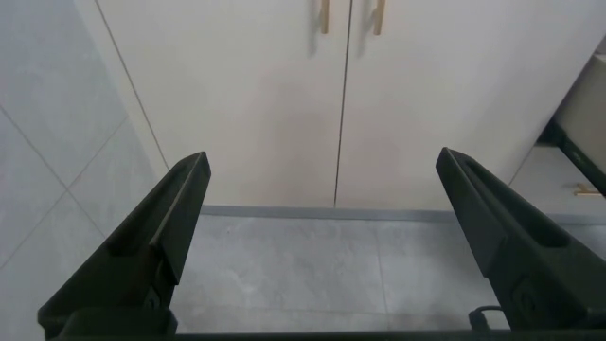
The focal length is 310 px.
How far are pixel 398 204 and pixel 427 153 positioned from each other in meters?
0.170

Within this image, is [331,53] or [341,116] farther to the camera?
[341,116]

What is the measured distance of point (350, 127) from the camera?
613 mm

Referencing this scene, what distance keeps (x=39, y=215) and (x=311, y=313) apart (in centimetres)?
54.5

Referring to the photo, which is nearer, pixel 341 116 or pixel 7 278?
pixel 7 278

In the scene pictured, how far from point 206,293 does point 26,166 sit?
1.559 ft

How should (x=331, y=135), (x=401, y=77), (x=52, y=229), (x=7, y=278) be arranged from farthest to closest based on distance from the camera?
1. (x=331, y=135)
2. (x=401, y=77)
3. (x=52, y=229)
4. (x=7, y=278)

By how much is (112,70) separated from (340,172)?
1.608 feet

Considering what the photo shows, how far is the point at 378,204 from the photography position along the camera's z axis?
0.776 meters

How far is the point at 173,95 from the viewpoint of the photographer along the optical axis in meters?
0.579

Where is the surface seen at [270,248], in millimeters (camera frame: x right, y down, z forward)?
(-88, 201, 837)

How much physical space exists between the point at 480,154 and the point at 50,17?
30.71 inches

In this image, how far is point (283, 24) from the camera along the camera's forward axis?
481mm

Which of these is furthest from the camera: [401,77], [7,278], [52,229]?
[401,77]

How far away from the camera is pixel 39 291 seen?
0.422 metres

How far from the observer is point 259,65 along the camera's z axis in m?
0.532

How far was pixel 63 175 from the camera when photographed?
0.459 m

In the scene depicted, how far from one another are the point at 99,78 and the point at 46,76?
10.8 centimetres

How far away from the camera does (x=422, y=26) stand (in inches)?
18.61

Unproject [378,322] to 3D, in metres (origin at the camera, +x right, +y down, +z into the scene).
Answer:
(0.169, 0.331, 0.686)

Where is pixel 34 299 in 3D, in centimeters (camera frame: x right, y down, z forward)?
(-36.5, 17.0, 41.4)

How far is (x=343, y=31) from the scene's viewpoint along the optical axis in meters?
0.484
